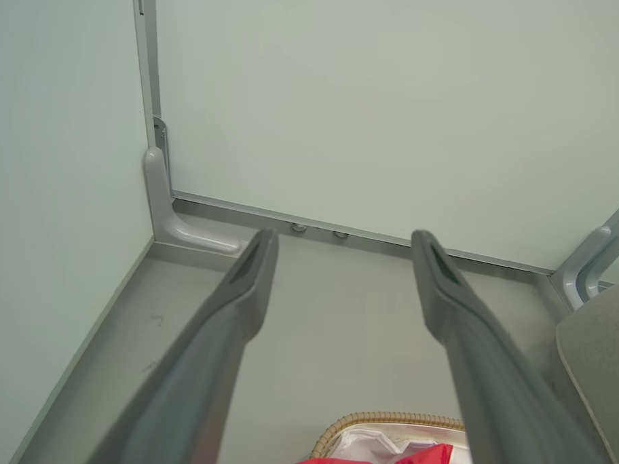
[request] Give me the range from the camera to the spot at pixel (488, 111).
[reply] 539 millimeters
[request] Estimate the distance that separates the spot at pixel (83, 387) and the spot at pixel (74, 165).
[reply] 333 millimeters
[request] So how far away from us is the spot at pixel (508, 284) in this picture?
[reply] 825 millimeters
[request] Say which is more distant from the camera: the spot at pixel (74, 165) or the spot at pixel (432, 26).
[reply] the spot at pixel (432, 26)
[request] Say the depth of the spot at pixel (535, 227).
[reply] 695 millimeters
[request] Which of the spot at pixel (30, 454) and the spot at pixel (83, 387) is the camera farther from?
[reply] the spot at pixel (83, 387)
[request] Give me the direct distance from the spot at pixel (432, 26) to the spot at pixel (488, 111).
[reply] 177 millimeters
[request] Q: distance between the spot at pixel (30, 454) and the spot at pixel (508, 284)?
[reply] 968 millimeters
